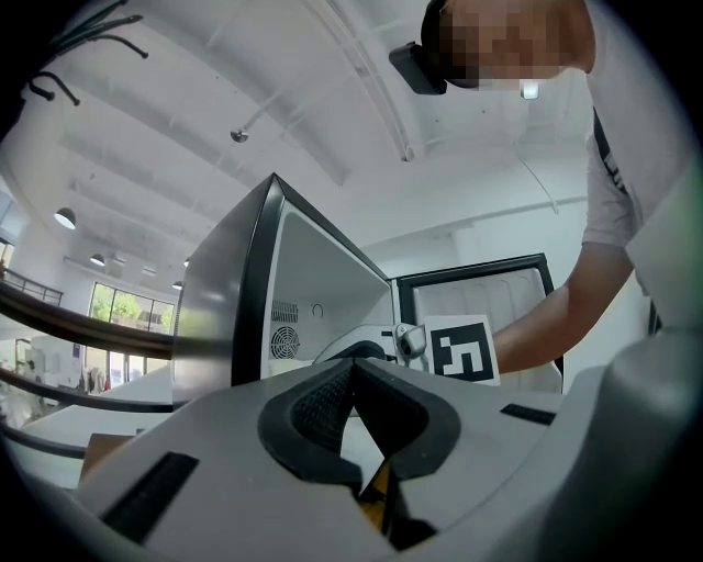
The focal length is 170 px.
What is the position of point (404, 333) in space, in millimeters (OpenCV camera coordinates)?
(51, 51, 152)

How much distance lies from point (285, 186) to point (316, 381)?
0.598ft

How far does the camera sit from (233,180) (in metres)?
2.27

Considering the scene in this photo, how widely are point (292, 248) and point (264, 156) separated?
115.32 inches

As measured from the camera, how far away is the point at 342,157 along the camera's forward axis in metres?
2.28

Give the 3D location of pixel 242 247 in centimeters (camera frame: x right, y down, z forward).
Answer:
(-9.3, -2.8, 12.5)

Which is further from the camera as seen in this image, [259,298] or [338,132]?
[338,132]

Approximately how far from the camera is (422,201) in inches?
77.46

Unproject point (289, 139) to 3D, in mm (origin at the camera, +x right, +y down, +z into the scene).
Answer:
(-894, -2029, 1885)

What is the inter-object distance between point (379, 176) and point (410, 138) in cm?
73.2

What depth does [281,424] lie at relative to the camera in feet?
0.14

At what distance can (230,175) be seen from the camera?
2184 millimetres

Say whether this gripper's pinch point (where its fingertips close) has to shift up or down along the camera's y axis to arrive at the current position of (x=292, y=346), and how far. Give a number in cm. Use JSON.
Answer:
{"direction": "down", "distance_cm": 10.1}

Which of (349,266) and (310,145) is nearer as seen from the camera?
(349,266)

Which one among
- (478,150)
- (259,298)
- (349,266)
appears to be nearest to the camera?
(259,298)

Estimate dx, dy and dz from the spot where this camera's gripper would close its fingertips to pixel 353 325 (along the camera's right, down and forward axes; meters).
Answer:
(-0.004, 0.078, 0.362)

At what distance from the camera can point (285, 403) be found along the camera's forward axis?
0.06m

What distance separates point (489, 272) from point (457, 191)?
2049 millimetres

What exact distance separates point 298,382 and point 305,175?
10.291 ft

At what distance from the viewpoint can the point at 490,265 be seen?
347 mm

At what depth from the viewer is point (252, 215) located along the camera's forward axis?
5.26 inches

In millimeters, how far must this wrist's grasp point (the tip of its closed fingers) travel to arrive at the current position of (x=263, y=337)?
76

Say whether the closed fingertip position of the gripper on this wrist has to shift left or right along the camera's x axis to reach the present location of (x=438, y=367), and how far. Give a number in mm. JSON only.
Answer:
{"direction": "right", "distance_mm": 67}

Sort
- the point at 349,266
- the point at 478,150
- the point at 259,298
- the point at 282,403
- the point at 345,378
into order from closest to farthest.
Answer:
the point at 282,403 → the point at 345,378 → the point at 259,298 → the point at 349,266 → the point at 478,150

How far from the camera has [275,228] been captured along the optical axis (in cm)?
14.2

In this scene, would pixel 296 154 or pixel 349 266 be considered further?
pixel 296 154

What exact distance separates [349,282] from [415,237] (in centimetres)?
194.9
